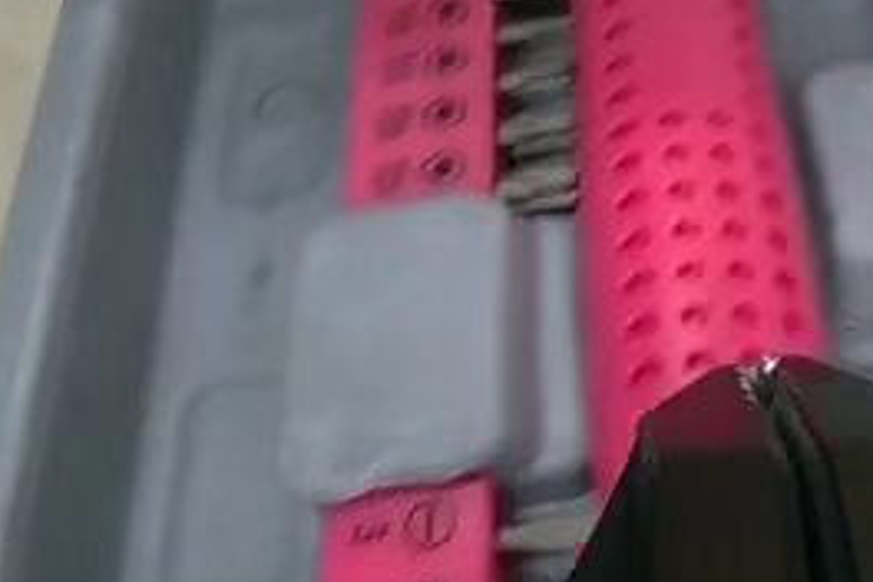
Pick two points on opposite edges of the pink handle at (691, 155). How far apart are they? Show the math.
Physical size: about 2.2 cm
Edge pixels: (581, 163), (792, 149)
Size in the image = sqrt((792 - 581)^2 + (163 - 149)^2) = 211 px
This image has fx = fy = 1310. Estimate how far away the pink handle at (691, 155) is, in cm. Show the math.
Depth = focal length * physical size / size in the image = 1310 * 2.2 / 211 = 13.7 cm
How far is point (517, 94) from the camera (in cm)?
14.5
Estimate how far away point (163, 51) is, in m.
0.158
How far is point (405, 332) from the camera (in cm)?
12.4
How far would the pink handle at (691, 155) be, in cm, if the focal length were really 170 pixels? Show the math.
Depth = focal length * physical size / size in the image = 170 * 2.2 / 211 = 1.8 cm
